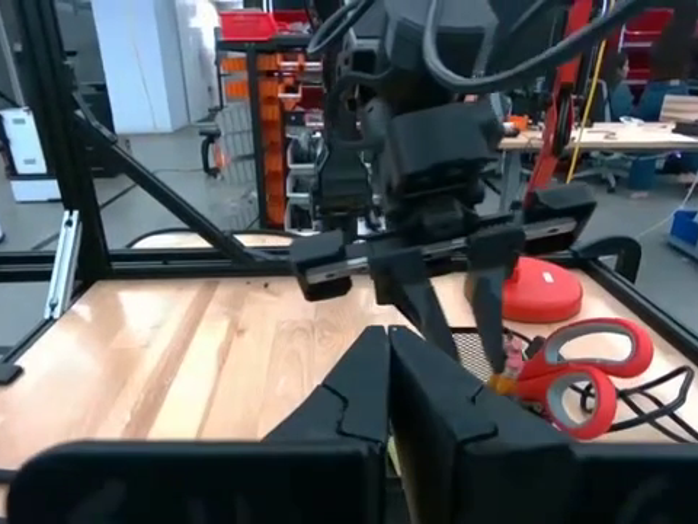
The camera is separated from the point at <183, 283> by 25.8 inches.
The camera is separated from the point at <39, 329> by 21.3 inches.
The camera is separated from the point at <247, 313> by 22.8 inches.
The camera is separated from the point at <274, 26> by 84.5 inches.
